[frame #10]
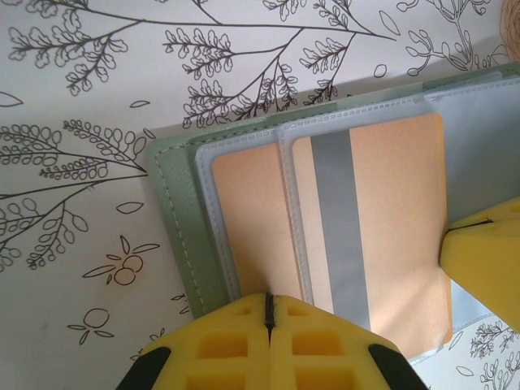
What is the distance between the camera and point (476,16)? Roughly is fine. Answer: 5 inches
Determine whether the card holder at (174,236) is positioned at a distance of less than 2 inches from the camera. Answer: No
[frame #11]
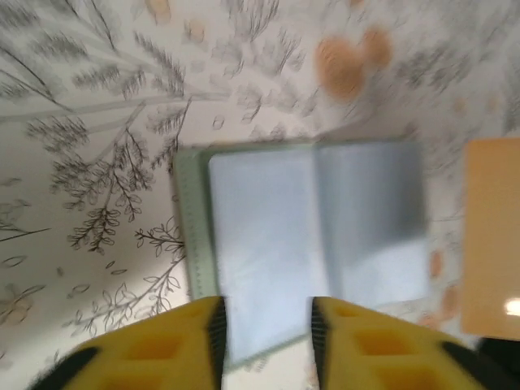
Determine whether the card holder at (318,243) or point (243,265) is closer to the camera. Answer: Point (243,265)
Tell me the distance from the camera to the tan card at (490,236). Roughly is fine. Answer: 5 inches
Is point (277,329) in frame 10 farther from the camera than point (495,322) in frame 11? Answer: No
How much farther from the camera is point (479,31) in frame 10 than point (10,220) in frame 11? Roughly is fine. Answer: 1 inch
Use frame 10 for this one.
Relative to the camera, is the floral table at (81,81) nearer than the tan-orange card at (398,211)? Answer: Yes
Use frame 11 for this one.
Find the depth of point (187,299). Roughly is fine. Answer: 5 inches
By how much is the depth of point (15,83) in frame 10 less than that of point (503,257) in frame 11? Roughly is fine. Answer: 2 inches
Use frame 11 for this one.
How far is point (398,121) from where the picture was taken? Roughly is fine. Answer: 9 inches
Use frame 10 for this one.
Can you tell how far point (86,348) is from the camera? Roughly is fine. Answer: 3 inches
